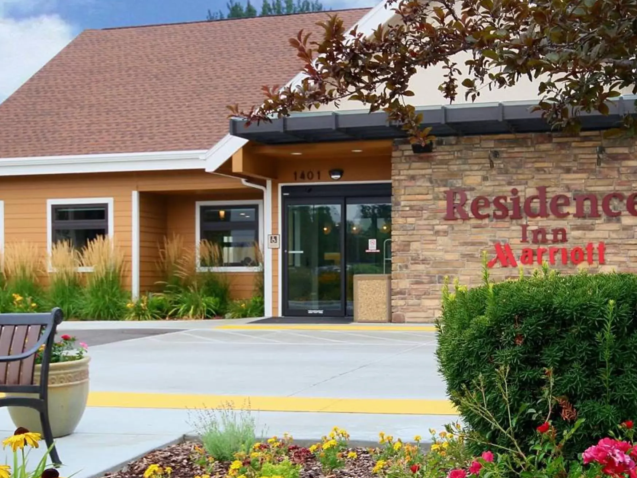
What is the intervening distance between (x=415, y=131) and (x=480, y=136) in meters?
12.0

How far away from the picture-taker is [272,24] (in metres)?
23.0

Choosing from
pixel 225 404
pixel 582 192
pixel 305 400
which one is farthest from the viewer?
pixel 582 192

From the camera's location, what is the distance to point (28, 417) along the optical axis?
19.4 ft

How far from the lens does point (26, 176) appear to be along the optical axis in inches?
739

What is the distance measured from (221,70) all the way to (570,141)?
32.3 feet

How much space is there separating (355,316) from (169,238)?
526cm

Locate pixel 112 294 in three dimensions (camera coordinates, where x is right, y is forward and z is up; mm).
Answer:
(-3991, 17526, -1081)

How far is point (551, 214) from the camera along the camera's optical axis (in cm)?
1448

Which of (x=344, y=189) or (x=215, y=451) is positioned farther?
(x=344, y=189)

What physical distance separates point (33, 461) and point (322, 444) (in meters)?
1.73

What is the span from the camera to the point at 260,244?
60.6 feet

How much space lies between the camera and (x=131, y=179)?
18.1m

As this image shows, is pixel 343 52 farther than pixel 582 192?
No

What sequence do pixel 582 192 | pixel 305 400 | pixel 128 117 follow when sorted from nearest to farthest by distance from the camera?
pixel 305 400 < pixel 582 192 < pixel 128 117

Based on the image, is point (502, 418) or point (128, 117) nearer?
point (502, 418)

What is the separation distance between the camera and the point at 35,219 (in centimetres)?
1887

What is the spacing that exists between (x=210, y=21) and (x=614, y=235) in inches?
561

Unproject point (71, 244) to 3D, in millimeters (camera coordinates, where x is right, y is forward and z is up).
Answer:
(-5083, 18644, -111)

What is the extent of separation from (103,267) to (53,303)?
1.17 metres

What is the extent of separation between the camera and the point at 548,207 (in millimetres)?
14480

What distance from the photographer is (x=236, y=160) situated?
618 inches

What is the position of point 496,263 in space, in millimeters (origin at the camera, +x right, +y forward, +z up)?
(2973, 14724, -413)
